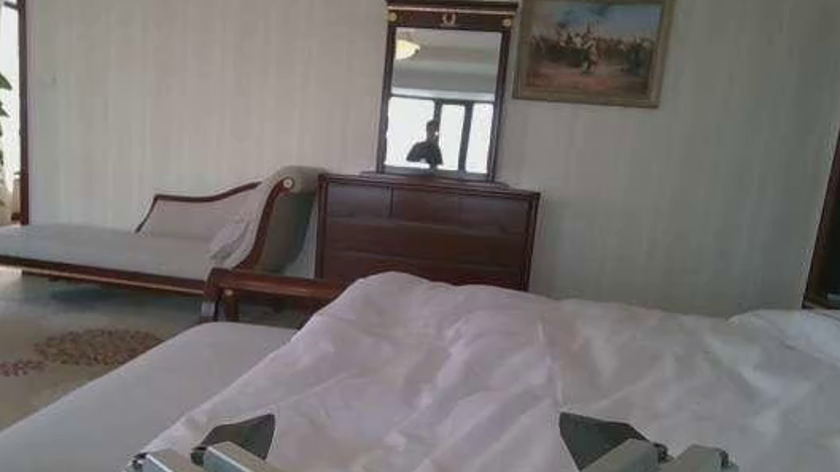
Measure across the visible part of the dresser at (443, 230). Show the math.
Physical size: about 111.3 cm
Edge pixels: (318, 226), (533, 234)
Size in pixels = sqrt((533 - 318)^2 + (234 - 226)^2) = 215 px
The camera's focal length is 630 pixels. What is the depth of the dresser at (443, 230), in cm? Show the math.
Depth = focal length * physical size / size in pixels = 630 * 111.3 / 215 = 326.1 cm
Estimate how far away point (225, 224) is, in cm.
372.6
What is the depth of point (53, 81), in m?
3.901
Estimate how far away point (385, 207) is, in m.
3.270
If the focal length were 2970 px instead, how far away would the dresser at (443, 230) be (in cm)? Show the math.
Depth = focal length * physical size / size in pixels = 2970 * 111.3 / 215 = 1537.5 cm
